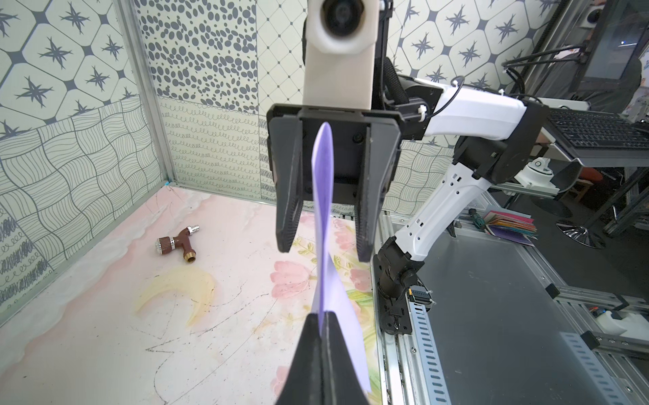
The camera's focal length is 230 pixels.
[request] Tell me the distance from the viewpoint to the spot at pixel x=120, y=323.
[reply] Approximately 17.6 in
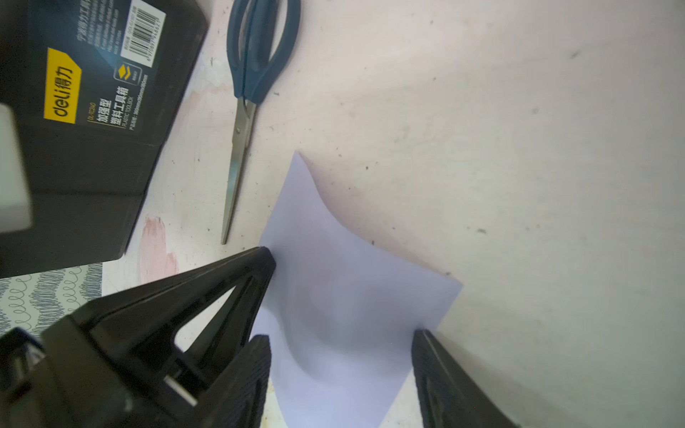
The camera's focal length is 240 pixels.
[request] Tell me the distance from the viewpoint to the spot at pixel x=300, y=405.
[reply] Approximately 5.4 in
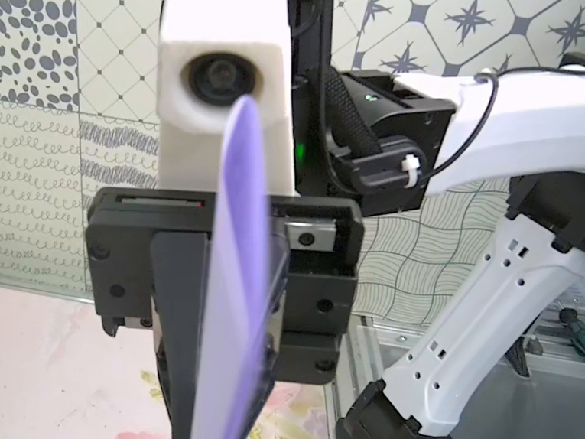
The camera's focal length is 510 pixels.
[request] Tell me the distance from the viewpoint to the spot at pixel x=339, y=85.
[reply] Approximately 10.5 in
